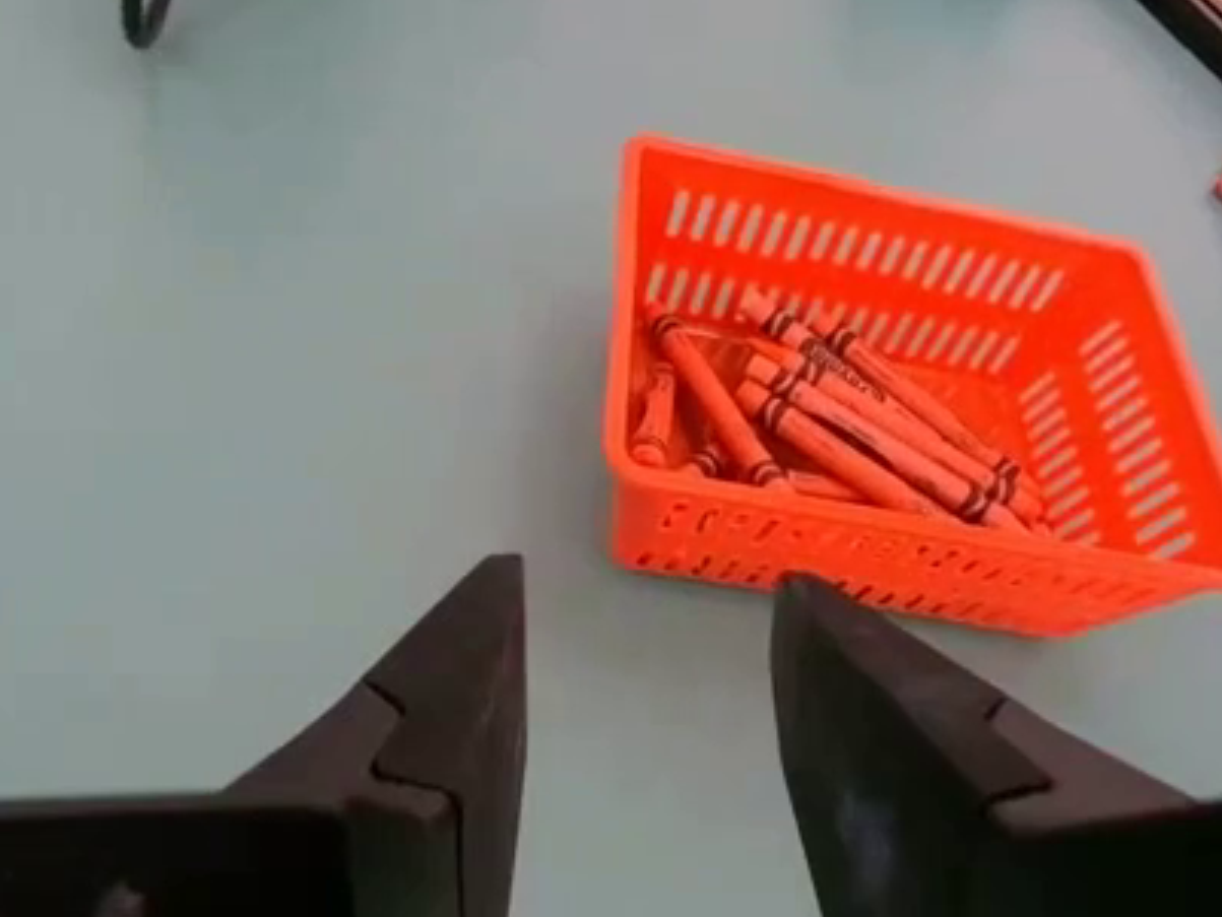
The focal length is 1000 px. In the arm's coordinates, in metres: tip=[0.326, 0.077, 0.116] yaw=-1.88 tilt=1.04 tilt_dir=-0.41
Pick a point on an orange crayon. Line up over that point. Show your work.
Orange crayon: at (656, 421)
Going straight down, the gripper lands at: (524, 891)
Offset right in the picture ≈ 0.025 m
Offset up in the picture ≈ 0.098 m
Picture right, in the arm's axes = (cos(yaw), sin(yaw)) = (cos(-1.88), sin(-1.88)) = (-0.304, -0.953)
Picture up, in the arm's axes = (-sin(yaw), cos(yaw)) = (0.953, -0.304)
Move = offset right × picture right + offset up × picture up = 0.025 × (-0.304, -0.953) + 0.098 × (0.953, -0.304) = (0.086, -0.054) m
Target = tip + move = (0.326, 0.077) + (0.086, -0.054) = (0.412, 0.023) m
Distance to move = √(0.086² + (-0.054)²) = 0.102 m
Lined up to begin with (within 0.02 m)? 0.102 ≥ 0.02, so no
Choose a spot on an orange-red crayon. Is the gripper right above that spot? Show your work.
Orange-red crayon: at (745, 446)
Going straight down, the gripper lands at: (524, 891)
Offset right in the picture ≈ 0.052 m
Offset up in the picture ≈ 0.105 m
Picture right, in the arm's axes = (cos(yaw), sin(yaw)) = (cos(-1.88), sin(-1.88)) = (-0.304, -0.953)
Picture up, in the arm's axes = (-sin(yaw), cos(yaw)) = (0.953, -0.304)
Move = offset right × picture right + offset up × picture up = 0.052 × (-0.304, -0.953) + 0.105 × (0.953, -0.304) = (0.084, -0.081) m
Target = tip + move = (0.326, 0.077) + (0.084, -0.081) = (0.410, -0.004) m
Distance to move = √(0.084² + (-0.081)²) = 0.117 m
Lined up (within 0.02 m)? 0.117 ≥ 0.02, so no
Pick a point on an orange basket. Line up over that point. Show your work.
Orange basket: at (1001, 303)
Going straight down, the gripper lands at: (524, 891)
Offset right in the picture ≈ 0.132 m
Offset up in the picture ≈ 0.158 m
Picture right, in the arm's axes = (cos(yaw), sin(yaw)) = (cos(-1.88), sin(-1.88)) = (-0.304, -0.953)
Picture up, in the arm's axes = (-sin(yaw), cos(yaw)) = (0.953, -0.304)
Move = offset right × picture right + offset up × picture up = 0.132 × (-0.304, -0.953) + 0.158 × (0.953, -0.304) = (0.110, -0.174) m
Target = tip + move = (0.326, 0.077) + (0.110, -0.174) = (0.436, -0.097) m
Distance to move = √(0.110² + (-0.174)²) = 0.206 m
Lined up to begin with (within 0.02 m)? 0.206 ≥ 0.02, so no
